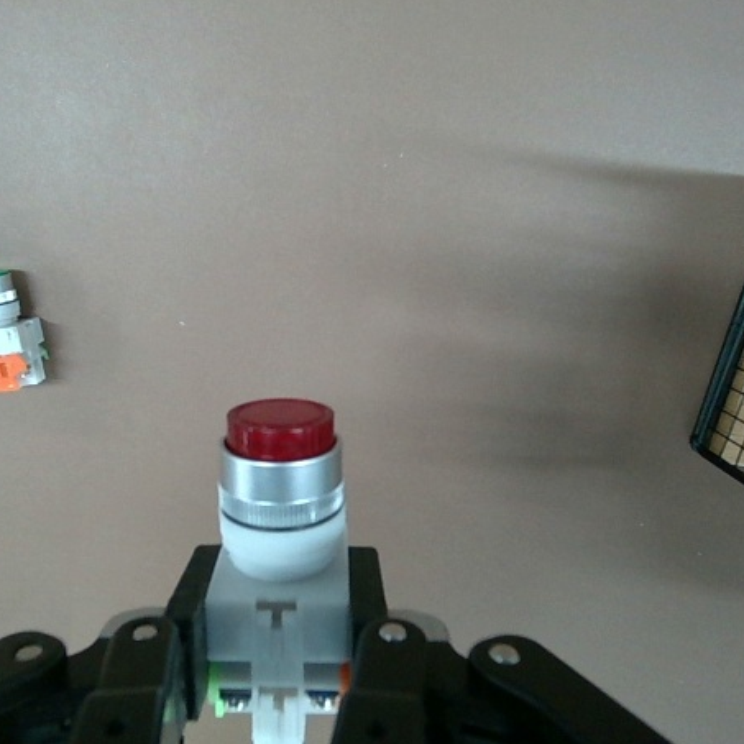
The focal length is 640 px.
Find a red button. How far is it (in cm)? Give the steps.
Position in the image: (270, 431)
Edge pixels: (227, 430), (334, 430)
Apparent size = 334 − 227 = 107 px
Real size ≈ 2.3 cm
Distance = focal length × real size ÷ apparent size = 640 × 2.3 ÷ 107 = 13.8 cm
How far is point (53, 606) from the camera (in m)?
0.41
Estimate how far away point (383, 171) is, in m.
0.34
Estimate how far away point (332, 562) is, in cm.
14.3
